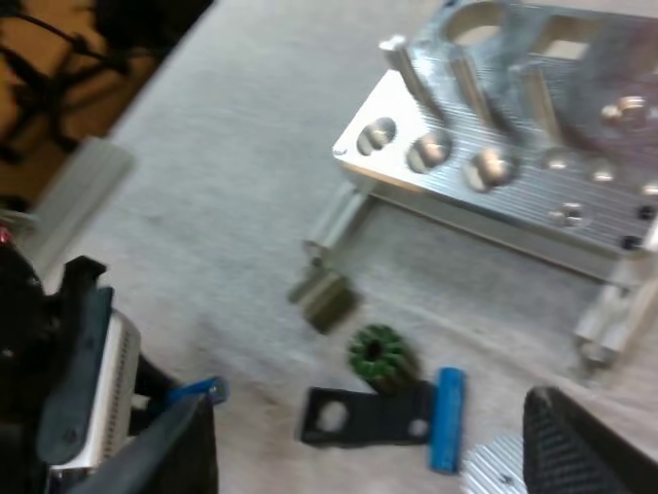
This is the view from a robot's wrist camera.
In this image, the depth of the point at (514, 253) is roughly 451 mm.
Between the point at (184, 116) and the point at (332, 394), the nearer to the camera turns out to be the point at (332, 394).
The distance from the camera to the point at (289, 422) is 460 mm.
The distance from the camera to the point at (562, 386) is 389 mm.
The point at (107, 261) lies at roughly 646 mm from the camera.
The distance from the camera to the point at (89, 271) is 333 mm.
